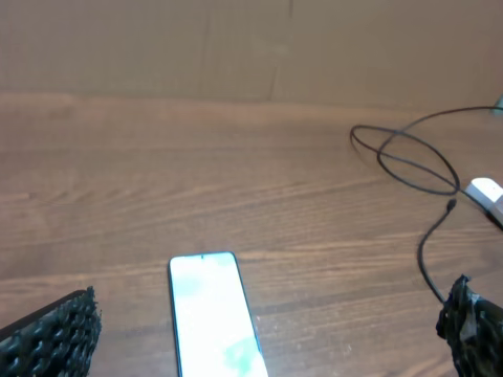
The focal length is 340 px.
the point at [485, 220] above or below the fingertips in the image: Above.
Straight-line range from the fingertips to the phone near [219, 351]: 246 mm.
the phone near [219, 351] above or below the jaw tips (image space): Below.
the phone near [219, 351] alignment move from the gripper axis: Left: 37 mm; down: 198 mm.
